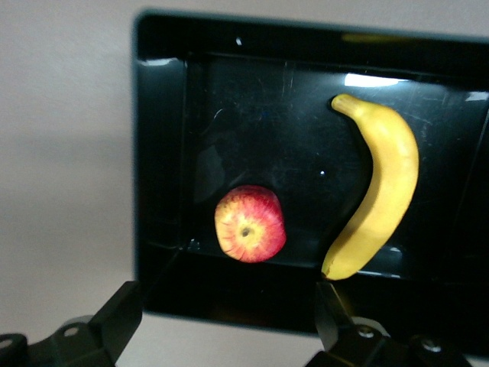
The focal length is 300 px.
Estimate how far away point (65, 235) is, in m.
0.359
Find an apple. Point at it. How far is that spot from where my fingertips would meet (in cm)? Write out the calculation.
Where the fingertips would meet: pixel (228, 298), depth ~ 16.4 cm
Apple: pixel (250, 223), depth ~ 26.3 cm
Forward = object depth - fingertip depth = 26.3 - 16.4 = 9.9 cm
Right of the fingertips ~ 1.4 cm
Down from the fingertips ~ -3.0 cm
Straight-line distance = sqrt(forward**2 + right**2 + down**2) = sqrt(9.9**2 + 1.4**2 + (-3.0)**2) = 10.4 cm
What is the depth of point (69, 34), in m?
0.297
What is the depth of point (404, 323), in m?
0.266
